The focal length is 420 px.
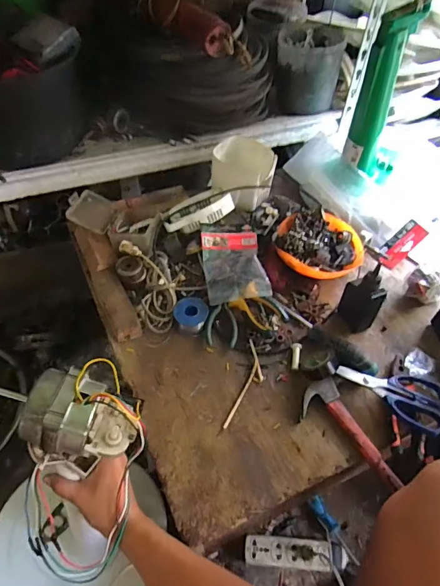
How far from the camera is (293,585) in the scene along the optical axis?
749 mm

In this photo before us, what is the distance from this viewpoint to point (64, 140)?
756 mm

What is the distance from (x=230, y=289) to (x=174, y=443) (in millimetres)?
246

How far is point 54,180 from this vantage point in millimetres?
781

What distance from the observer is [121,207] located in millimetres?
799

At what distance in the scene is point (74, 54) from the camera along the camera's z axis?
0.677 meters

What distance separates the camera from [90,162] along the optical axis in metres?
0.804

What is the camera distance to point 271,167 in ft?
2.653

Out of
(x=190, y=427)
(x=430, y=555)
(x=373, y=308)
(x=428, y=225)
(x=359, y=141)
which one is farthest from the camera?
(x=428, y=225)

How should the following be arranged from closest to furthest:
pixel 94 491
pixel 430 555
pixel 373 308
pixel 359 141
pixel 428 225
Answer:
pixel 430 555 → pixel 94 491 → pixel 373 308 → pixel 359 141 → pixel 428 225

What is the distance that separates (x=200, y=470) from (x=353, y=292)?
0.345m

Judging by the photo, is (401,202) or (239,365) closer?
(239,365)

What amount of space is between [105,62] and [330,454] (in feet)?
2.877

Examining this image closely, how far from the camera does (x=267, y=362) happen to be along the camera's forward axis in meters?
0.646

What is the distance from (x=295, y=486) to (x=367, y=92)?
61.9 centimetres

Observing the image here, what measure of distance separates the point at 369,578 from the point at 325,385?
229 mm

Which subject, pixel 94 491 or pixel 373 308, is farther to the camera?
pixel 373 308

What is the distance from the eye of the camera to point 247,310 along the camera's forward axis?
0.685m

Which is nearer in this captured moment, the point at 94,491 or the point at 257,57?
the point at 94,491

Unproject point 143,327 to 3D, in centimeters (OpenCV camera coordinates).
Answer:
(-12.1, 5.5, 67.0)

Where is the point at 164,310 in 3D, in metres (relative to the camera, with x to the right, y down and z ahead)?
(-0.090, 0.029, 0.686)

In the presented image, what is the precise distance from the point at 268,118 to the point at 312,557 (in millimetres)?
857

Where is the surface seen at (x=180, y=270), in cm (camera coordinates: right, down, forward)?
(-7.1, -4.1, 75.5)
